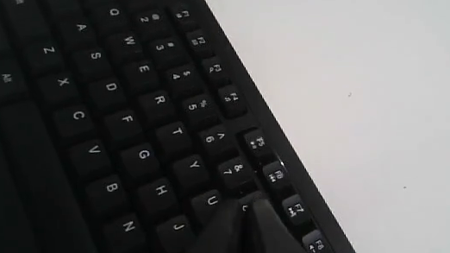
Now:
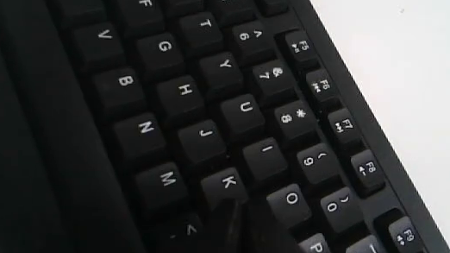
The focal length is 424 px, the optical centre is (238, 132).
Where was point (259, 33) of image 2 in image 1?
[222, 135]
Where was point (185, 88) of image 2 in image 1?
[161, 189]
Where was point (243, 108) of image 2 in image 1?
[210, 202]
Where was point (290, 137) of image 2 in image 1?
hidden
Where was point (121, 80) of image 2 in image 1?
[109, 187]
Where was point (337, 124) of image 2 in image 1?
[290, 209]
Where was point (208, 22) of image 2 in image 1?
[179, 130]
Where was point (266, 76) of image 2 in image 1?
[229, 172]
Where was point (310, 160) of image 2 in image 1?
hidden
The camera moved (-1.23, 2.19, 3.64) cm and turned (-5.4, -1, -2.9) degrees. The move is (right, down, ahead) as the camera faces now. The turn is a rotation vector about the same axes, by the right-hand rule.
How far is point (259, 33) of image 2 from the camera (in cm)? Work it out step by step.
In image 1: (222, 135)
Lens distortion: small
With the camera's turn undone = (222, 135) rotated by (5.4, 1, 2.9) degrees = (230, 94)
Shift in y = 94 − 33 = 61 px
Pixels from centre = 94 − 132 = -38 px
Depth = (focal length × move down − pixels from centre × move ahead) / shift = (424 × 2.19 − (-38) × 3.64) / 61 = (928.56 − (-138.32)) / 61 = 1066.88 / 61 = 17.5 cm
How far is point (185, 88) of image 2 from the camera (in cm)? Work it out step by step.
In image 1: (161, 189)
Lens distortion: small
With the camera's turn undone = (161, 189) rotated by (5.4, 1, 2.9) degrees = (167, 145)
Shift in y = 145 − 88 = 57 px
Pixels from centre = 145 − 132 = 13 px
Depth = (focal length × move down − pixels from centre × move ahead) / shift = (424 × 2.19 − 13 × 3.64) / 57 = (928.56 − 47.32) / 57 = 881.24 / 57 = 15.5 cm
